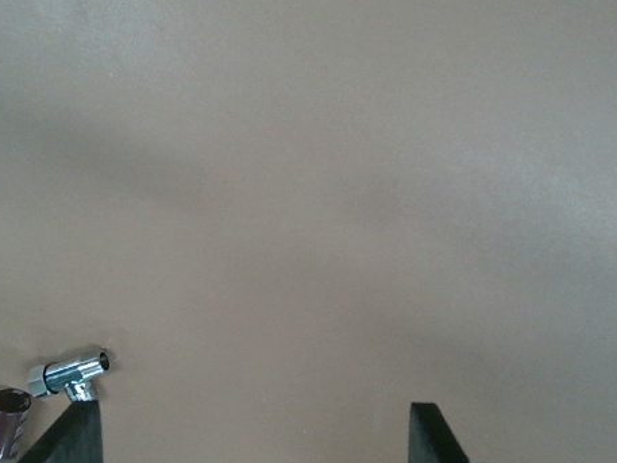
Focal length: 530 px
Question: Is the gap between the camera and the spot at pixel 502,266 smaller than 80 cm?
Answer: Yep.

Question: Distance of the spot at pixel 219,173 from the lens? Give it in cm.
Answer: About 37.0 cm.

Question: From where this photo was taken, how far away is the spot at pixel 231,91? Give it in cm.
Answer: About 35.7 cm.

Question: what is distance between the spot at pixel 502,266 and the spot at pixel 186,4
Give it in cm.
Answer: About 28.8 cm.

